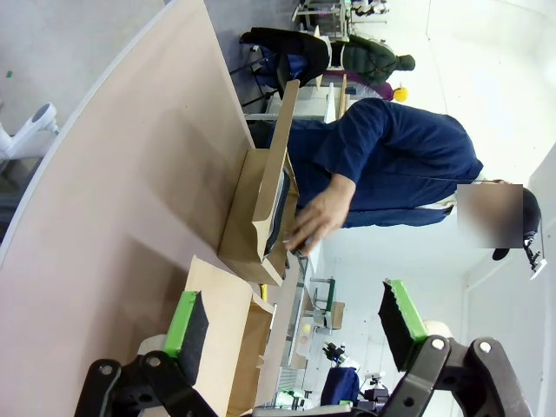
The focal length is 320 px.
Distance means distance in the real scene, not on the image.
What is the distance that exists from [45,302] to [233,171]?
0.422m

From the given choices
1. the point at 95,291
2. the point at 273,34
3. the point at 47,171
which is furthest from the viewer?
the point at 273,34

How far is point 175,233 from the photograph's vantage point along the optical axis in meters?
0.421

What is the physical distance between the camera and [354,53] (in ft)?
8.621

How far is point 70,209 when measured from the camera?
244 millimetres

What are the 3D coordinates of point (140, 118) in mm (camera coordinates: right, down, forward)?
(-156, -107, 324)

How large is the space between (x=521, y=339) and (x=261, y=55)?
11.210 feet

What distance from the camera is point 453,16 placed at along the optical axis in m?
2.718

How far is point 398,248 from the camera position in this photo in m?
3.606

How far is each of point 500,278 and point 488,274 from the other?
29.5 cm

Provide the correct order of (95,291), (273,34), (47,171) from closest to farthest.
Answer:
(47,171), (95,291), (273,34)

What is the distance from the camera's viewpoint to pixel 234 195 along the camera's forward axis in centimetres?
59.9

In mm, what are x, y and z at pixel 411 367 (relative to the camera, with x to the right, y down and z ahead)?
(43, 49, 86)

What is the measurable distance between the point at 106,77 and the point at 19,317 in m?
0.238

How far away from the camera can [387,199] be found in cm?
86.5

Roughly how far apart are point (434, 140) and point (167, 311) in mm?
727

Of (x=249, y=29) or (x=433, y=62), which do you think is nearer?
(x=249, y=29)

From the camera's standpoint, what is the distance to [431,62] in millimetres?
3038

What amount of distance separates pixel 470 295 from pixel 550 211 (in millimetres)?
1645

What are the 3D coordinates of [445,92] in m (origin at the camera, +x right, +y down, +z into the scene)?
(1.852, -1.334, 2.972)

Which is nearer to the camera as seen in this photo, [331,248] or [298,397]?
[298,397]

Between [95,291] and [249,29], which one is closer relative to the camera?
[95,291]

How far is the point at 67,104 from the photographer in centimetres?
86.0
